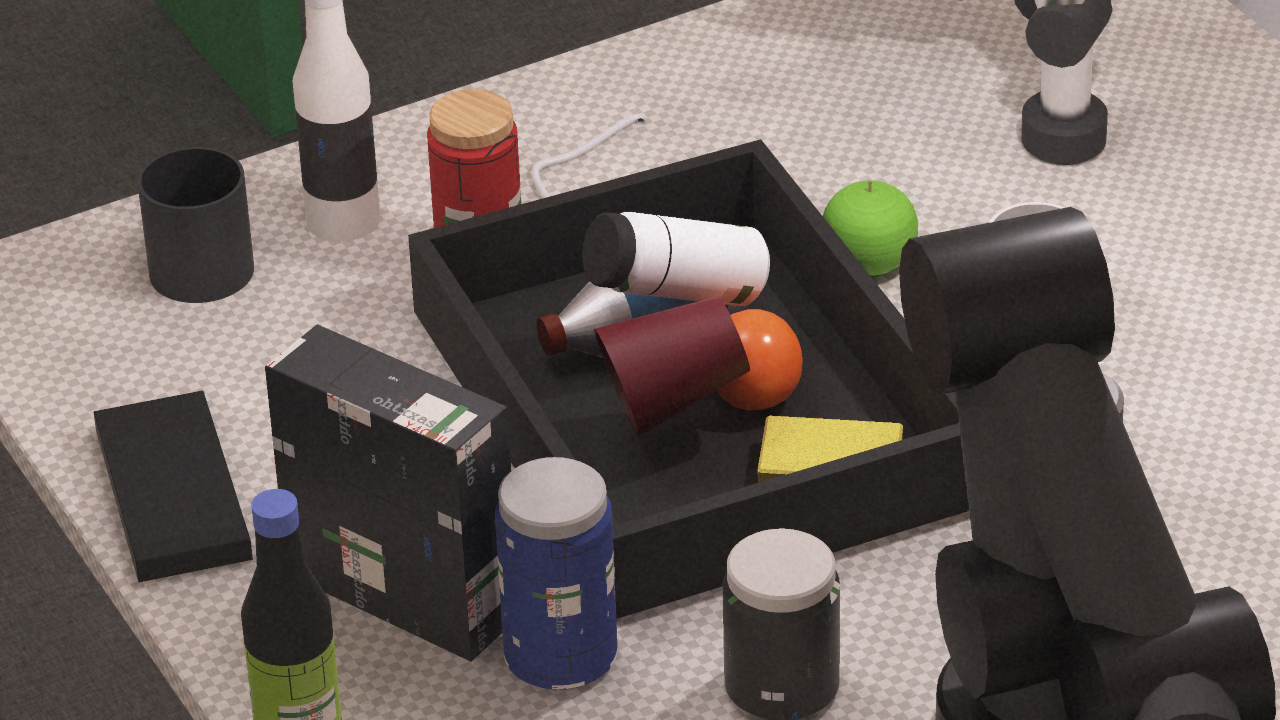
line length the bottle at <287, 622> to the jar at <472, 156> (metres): 0.6
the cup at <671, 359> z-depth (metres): 3.0
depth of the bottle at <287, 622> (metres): 2.7
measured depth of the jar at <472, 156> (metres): 3.2
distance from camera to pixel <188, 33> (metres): 4.9
